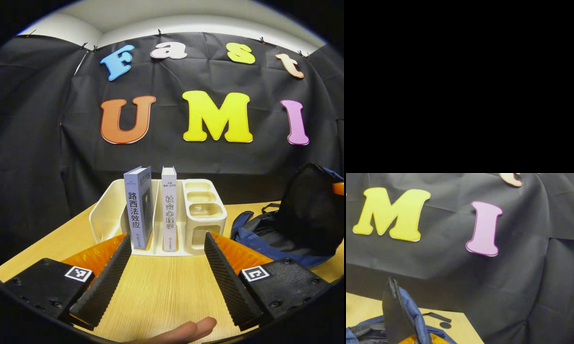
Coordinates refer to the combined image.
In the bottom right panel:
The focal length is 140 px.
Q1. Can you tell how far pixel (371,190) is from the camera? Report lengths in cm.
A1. 52.5cm.

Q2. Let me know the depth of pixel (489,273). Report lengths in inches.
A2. 26.1in.

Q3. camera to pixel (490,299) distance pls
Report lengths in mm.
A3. 682mm.

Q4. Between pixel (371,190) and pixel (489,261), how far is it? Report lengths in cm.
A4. 72.8cm.

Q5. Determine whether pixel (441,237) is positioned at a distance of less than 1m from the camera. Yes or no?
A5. Yes.

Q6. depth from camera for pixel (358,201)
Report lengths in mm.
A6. 511mm.

